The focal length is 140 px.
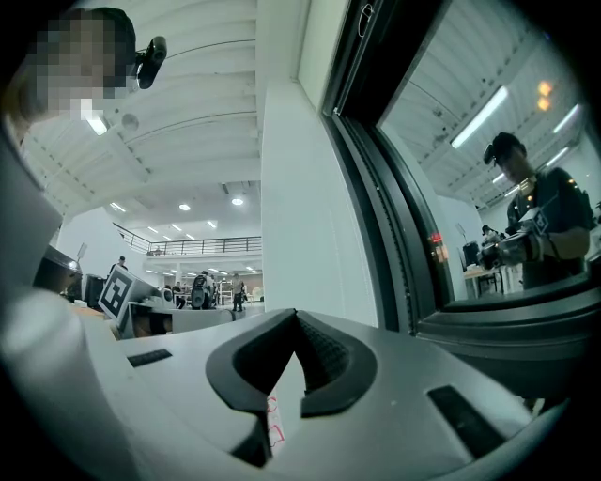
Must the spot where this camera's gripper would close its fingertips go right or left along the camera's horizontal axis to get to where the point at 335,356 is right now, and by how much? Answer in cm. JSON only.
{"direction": "right", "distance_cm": 2.8}

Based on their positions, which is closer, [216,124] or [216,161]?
[216,124]

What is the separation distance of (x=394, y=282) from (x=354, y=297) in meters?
0.095

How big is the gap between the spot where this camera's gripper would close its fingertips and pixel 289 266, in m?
0.183

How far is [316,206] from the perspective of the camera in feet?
1.129

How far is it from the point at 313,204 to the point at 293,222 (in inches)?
2.80

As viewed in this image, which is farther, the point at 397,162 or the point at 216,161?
the point at 216,161

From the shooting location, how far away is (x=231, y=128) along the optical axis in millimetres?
1169

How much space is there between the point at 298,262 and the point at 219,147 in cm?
179.0

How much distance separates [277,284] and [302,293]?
0.178ft

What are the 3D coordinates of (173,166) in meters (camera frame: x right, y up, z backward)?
(-1.651, 0.967, -1.397)

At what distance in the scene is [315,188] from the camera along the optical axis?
362 mm

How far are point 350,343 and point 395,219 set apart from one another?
1.048 feet

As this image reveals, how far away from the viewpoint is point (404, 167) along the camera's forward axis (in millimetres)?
363

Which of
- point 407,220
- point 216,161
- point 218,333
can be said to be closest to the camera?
point 218,333

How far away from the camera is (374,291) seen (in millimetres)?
292

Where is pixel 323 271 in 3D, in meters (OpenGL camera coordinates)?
(0.054, -0.069, -0.294)

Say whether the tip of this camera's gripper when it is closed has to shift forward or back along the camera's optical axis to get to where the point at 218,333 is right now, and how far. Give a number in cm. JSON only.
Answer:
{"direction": "back", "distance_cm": 4.3}

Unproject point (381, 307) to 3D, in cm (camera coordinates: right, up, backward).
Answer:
(18.4, -15.0, -26.8)

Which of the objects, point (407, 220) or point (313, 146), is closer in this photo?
point (407, 220)

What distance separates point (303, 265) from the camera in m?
0.293

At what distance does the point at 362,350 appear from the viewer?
54mm

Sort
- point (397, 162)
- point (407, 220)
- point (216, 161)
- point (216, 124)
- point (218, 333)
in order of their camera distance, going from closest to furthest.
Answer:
point (218, 333), point (407, 220), point (397, 162), point (216, 124), point (216, 161)

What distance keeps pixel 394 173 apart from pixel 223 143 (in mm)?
1738

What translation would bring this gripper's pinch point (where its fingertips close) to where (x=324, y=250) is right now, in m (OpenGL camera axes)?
(0.066, 0.029, -0.203)

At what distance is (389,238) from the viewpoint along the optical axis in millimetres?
283

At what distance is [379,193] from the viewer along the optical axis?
310 millimetres
